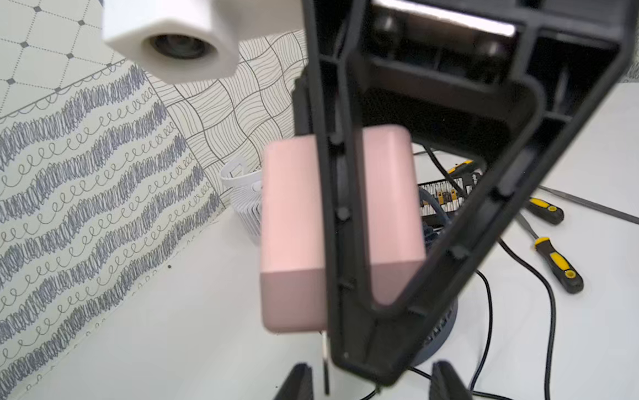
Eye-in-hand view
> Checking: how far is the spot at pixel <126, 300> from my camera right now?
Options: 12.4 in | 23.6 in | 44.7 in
23.6 in
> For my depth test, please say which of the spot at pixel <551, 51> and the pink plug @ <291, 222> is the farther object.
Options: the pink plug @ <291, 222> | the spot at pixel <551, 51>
the pink plug @ <291, 222>
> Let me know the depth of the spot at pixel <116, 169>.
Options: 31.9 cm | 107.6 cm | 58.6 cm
58.6 cm
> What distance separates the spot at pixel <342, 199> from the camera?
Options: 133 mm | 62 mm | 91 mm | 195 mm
91 mm
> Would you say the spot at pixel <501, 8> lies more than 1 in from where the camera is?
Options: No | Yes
Yes
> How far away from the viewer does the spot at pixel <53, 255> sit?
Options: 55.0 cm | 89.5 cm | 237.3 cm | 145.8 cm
55.0 cm
